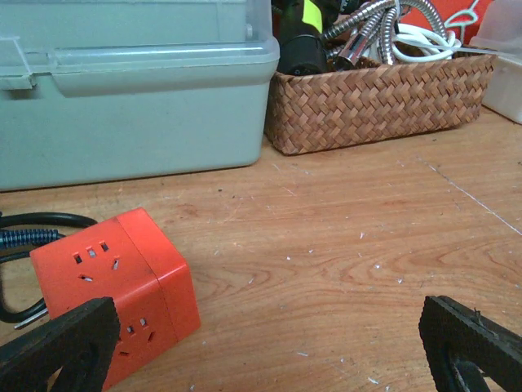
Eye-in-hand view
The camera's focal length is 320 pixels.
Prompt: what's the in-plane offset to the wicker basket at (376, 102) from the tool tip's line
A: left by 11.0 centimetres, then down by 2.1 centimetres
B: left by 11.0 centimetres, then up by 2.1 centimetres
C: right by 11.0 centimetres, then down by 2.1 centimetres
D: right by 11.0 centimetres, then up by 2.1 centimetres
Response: D

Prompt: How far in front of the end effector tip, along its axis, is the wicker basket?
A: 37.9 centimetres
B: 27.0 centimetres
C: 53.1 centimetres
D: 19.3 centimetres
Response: B

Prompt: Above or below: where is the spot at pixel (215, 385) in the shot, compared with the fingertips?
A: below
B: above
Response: A

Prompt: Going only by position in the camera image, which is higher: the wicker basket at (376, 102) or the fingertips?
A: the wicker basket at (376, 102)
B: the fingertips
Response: A

